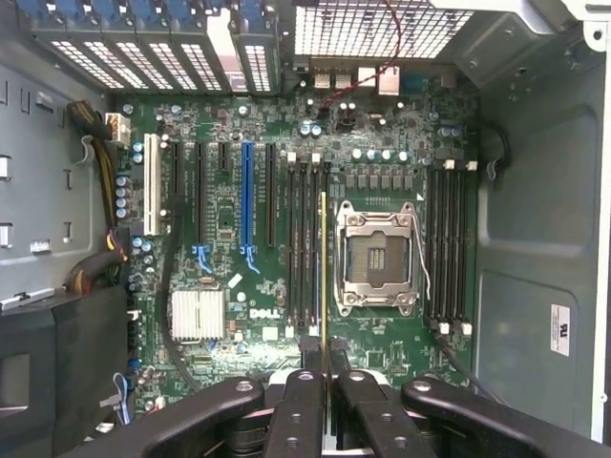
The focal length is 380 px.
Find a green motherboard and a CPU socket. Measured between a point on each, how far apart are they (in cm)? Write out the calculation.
Green motherboard: pixel (369, 152), depth ≈ 33.2 cm
CPU socket: pixel (374, 247), depth ≈ 33.7 cm
Gap in the image plane ≈ 8.5 cm
Depth gap = 33.7 - 33.2 = 0.5 cm
Straight-line distance = √(gap in the image plane² + depth gap²) = √(8.5² + 0.5²) = 8.5 cm
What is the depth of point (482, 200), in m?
0.340
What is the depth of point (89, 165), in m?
0.298
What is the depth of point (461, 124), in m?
0.340
